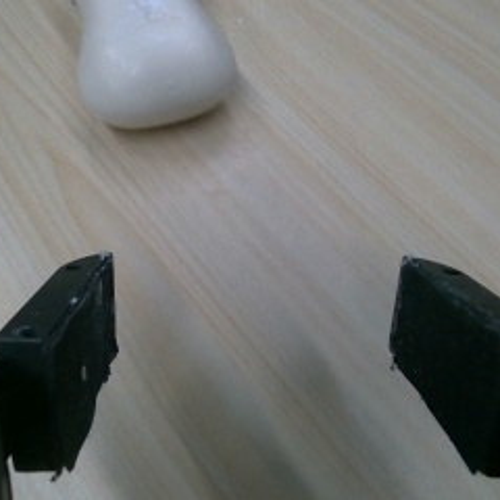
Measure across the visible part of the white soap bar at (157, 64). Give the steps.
Actual size ≈ 4.8 cm
Endpoints: (80, 64), (234, 64)
Size in the image = 234 − 80 = 154 px
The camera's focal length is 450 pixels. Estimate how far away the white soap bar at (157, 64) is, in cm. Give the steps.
Distance = focal length × actual size ÷ size in the image = 450 × 4.8 ÷ 154 = 14.0 cm
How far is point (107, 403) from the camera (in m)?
0.13
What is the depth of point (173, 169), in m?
0.15
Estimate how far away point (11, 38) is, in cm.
17.5
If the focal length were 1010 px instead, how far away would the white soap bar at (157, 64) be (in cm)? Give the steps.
Distance = focal length × actual size ÷ size in the image = 1010 × 4.8 ÷ 154 = 31.5 cm
